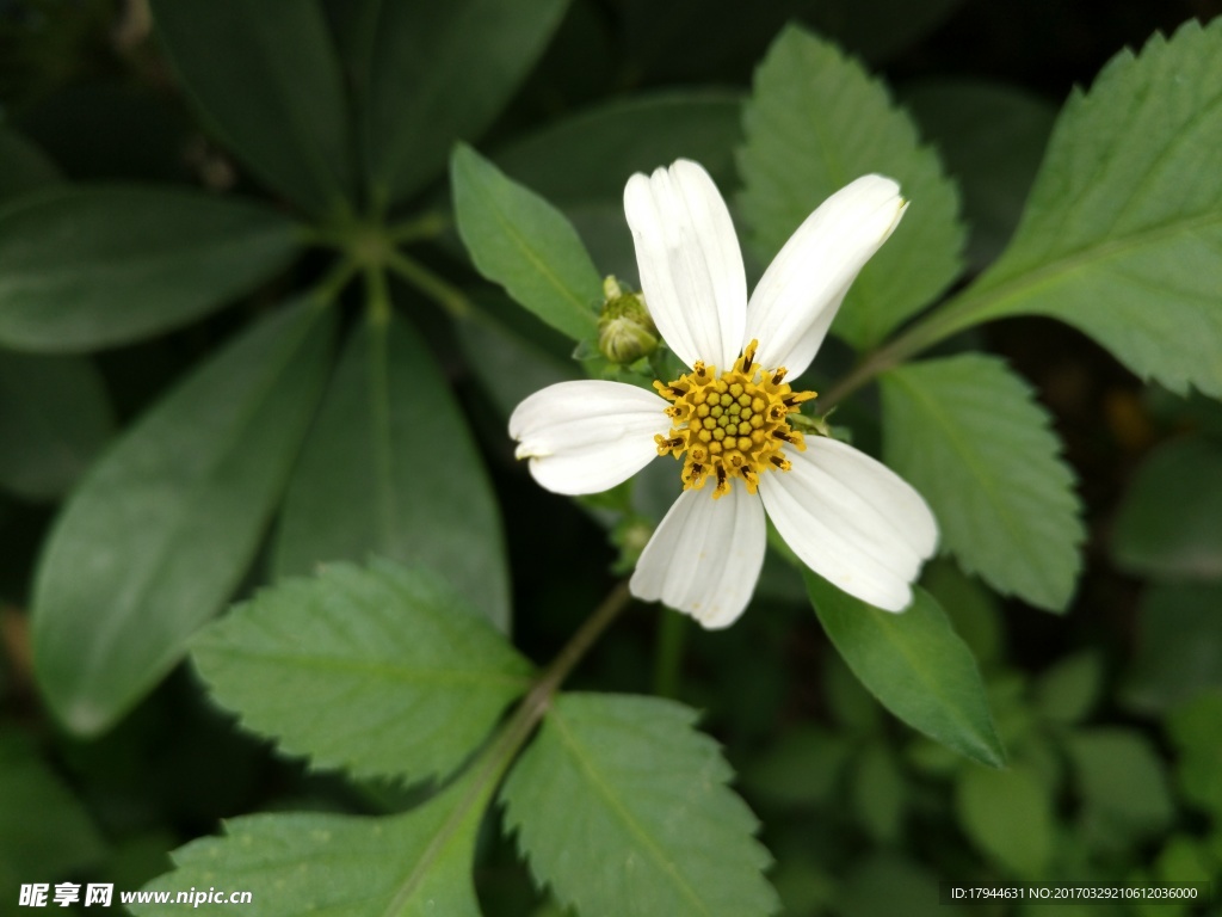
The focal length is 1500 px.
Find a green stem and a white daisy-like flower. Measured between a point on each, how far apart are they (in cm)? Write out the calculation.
Green stem: pixel (901, 349), depth ≈ 11.8 cm
White daisy-like flower: pixel (736, 408), depth ≈ 10.1 cm
Difference across the image ≈ 1.5 cm
Depth difference = 11.8 - 10.1 = 1.7 cm
Total distance = sqrt(difference across the image^2 + depth difference^2) = sqrt(1.5^2 + 1.7^2) = 2.3 cm
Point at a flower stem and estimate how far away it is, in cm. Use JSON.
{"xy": [549, 688], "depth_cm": 11.7}
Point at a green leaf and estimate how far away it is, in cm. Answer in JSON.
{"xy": [171, 521], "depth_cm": 13.8}
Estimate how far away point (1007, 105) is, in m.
0.147
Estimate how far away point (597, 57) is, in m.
0.155
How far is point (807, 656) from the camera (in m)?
0.182
